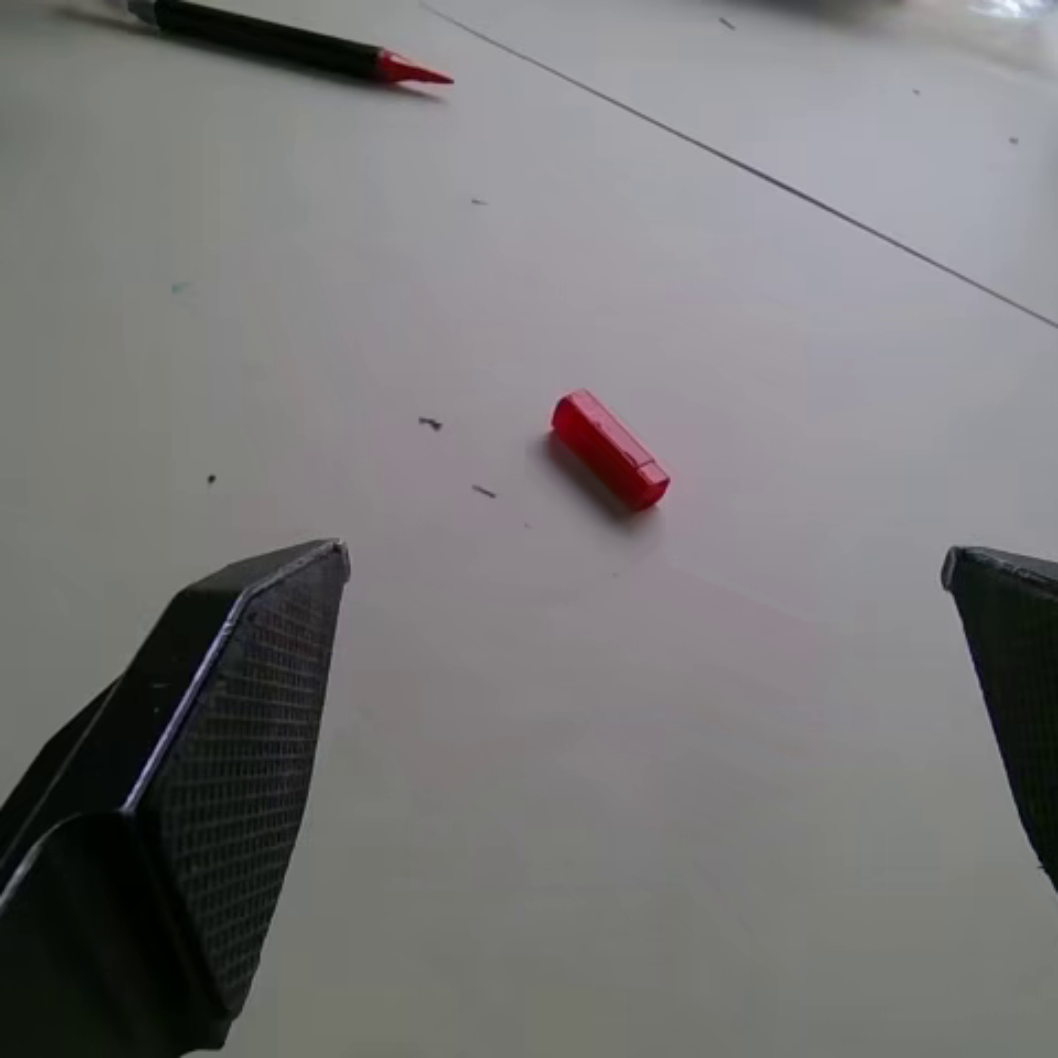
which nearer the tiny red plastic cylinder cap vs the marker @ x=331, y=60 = the tiny red plastic cylinder cap
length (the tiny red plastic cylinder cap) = 0.03m
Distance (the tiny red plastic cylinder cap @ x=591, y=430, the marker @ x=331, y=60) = 0.20m
